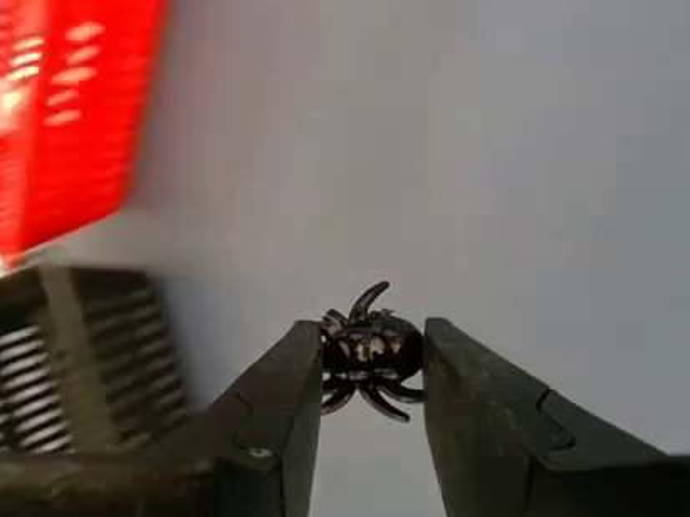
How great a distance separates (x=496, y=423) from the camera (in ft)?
0.22

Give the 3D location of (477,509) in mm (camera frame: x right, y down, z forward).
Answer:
(17, 33, 74)

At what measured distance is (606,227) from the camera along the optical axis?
5.90 inches

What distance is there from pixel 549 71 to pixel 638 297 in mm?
64

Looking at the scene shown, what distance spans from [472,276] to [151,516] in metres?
0.14

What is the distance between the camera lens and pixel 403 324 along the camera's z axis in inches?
3.96

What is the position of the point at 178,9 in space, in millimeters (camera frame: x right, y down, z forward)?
(-62, -92, 195)

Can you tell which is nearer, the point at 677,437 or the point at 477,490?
the point at 477,490

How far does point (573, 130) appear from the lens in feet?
0.49

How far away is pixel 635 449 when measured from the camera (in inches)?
2.41

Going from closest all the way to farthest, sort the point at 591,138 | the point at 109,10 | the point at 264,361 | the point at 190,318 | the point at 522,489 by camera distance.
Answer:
the point at 522,489, the point at 264,361, the point at 591,138, the point at 109,10, the point at 190,318

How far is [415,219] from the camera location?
0.17 metres

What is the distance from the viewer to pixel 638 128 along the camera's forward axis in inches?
5.65

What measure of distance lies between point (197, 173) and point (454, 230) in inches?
3.88

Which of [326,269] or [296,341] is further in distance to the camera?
[326,269]

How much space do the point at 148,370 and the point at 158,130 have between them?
0.308ft

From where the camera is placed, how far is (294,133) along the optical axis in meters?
0.18
